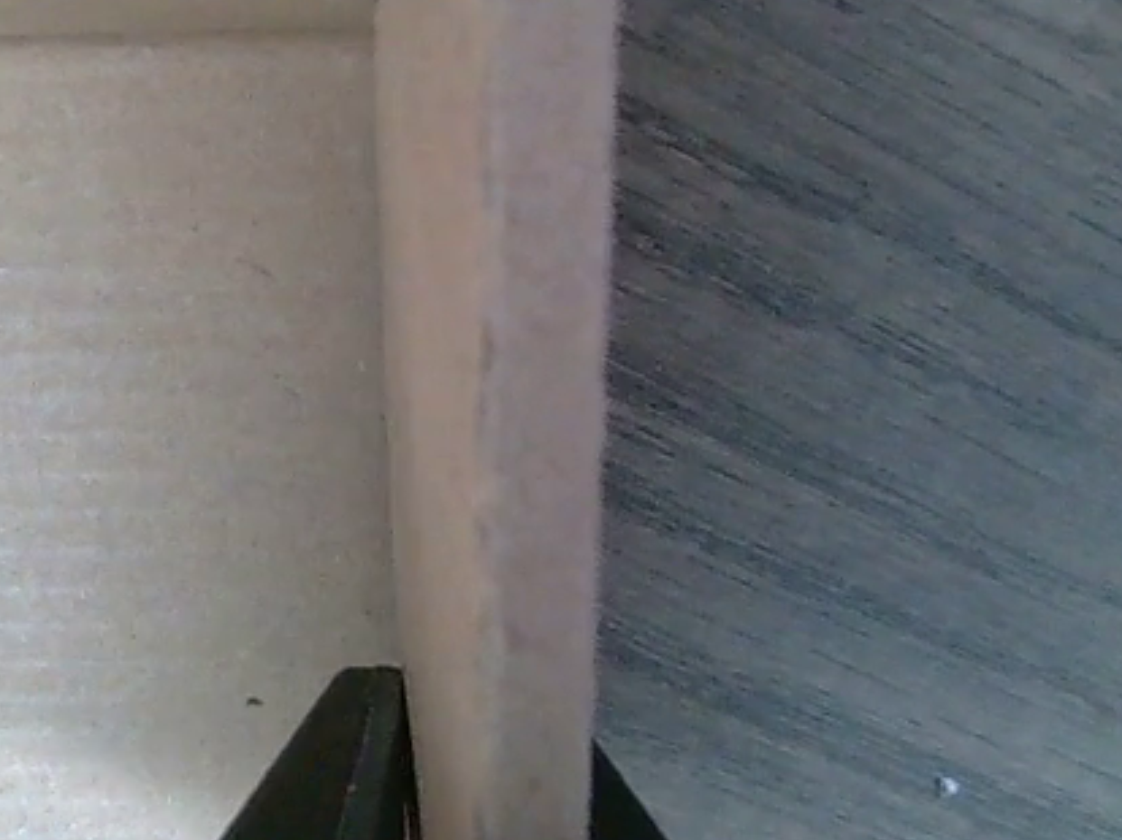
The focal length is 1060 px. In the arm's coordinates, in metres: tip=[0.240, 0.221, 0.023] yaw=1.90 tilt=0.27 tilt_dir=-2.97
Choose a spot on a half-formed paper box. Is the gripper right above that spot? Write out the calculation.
Half-formed paper box: at (33, 180)
Spot straight below the gripper: (440, 731)
Error right in the image: about -0.037 m
Error up in the image: about 0.049 m
Image right, in the arm's axes = (cos(yaw), sin(yaw)) = (cos(1.90), sin(1.90)) = (-0.323, 0.946)
Image up, in the arm's axes = (-sin(yaw), cos(yaw)) = (-0.946, -0.323)
Move = error right * image right + error up * image up = -0.037 * (-0.323, 0.946) + 0.049 * (-0.946, -0.323) = (-0.034, -0.051) m
New position = tip + move = (0.240, 0.221) + (-0.034, -0.051) = (0.206, 0.170) m
Length of the move = sqrt((-0.034)^2 + (-0.051)^2) = 0.061 m
Lined up (within 0.02 m)? 0.061 >= 0.02, so no
